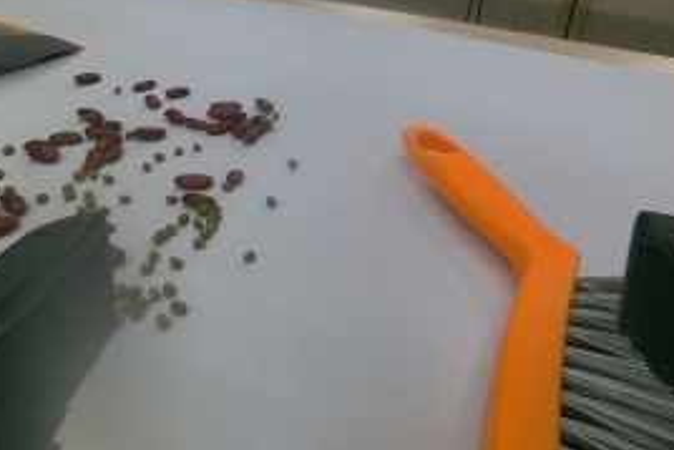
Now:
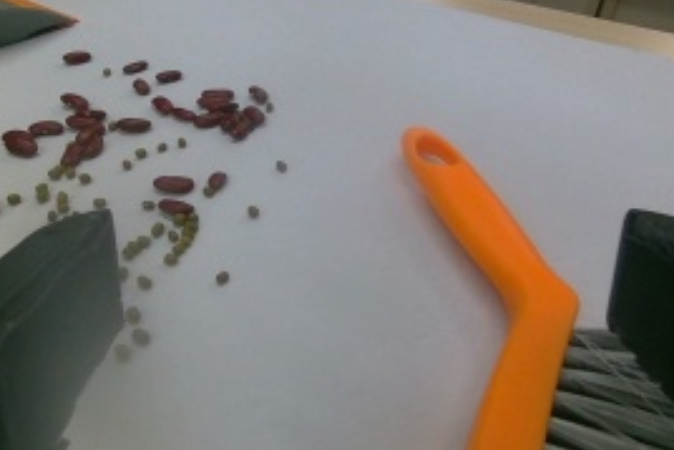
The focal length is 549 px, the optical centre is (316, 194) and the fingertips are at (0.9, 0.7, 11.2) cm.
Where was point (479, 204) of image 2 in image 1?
[481, 184]
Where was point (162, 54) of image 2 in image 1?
[168, 74]
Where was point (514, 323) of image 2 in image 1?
[522, 281]
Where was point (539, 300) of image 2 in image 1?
[543, 259]
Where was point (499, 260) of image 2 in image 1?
[504, 229]
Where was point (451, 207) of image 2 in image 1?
[455, 189]
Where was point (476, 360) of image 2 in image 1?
[490, 315]
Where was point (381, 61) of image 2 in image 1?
[374, 75]
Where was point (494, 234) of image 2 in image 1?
[497, 207]
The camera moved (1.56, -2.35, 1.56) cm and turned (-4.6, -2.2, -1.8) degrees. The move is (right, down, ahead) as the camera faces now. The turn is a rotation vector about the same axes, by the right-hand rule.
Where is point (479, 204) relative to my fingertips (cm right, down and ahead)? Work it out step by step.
Same point in image 1: (481, 184)
Lens distortion: small
Without the rotation = (481, 184) rotated by (4.6, 2.2, 1.8) degrees = (506, 145)
Shift in y = 145 - 204 = -59 px
Pixels from centre = 145 - 194 = -49 px
Depth = (focal length · move down - pixels from centre · move ahead) / shift = (549 · (-2.35) - (-49) · 1.56) / (-59) = (-1290.15 - (-76.44)) / (-59) = -1213.71 / (-59) = 20.6 cm
Right of the camera = (x - centre x) · depth / focal length = (479 - 316) · 20.6 / 549 = 6.1 cm
Down from the camera = (y - centre y) · depth / focal length = (204 - 194) · 20.6 / 549 = 0.4 cm
From the fingertips = (right, down, depth) - fingertips = (6.1, 0.4, 20.6) - (0.9, 0.7, 11.2) = (5.2, -0.3, 9.4) cm
Is that point where the fingertips would close? no
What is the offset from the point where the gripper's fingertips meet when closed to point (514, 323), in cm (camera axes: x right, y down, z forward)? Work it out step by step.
Same point in image 1: (522, 281)
Lens distortion: small
Without the rotation = (522, 281) rotated by (4.6, 2.2, 1.8) degrees = (542, 244)
Shift in y = 244 - 323 = -79 px
Pixels from centre = 244 - 194 = 50 px
Depth = (focal length · move down - pixels from centre · move ahead) / shift = (549 · (-2.35) - 50 · 1.56) / (-79) = (-1290.15 - 78) / (-79) = -1368.15 / (-79) = 17.3 cm
Right of the camera = (x - centre x) · depth / focal length = (514 - 316) · 17.3 / 549 = 6.2 cm
Down from the camera = (y - centre y) · depth / focal length = (323 - 194) · 17.3 / 549 = 4.1 cm
From the fingertips = (right, down, depth) - fingertips = (6.2, 4.1, 17.3) - (0.9, 0.7, 11.2) = (5.3, 3.4, 6.1) cm
Is that point where the fingertips would close? no
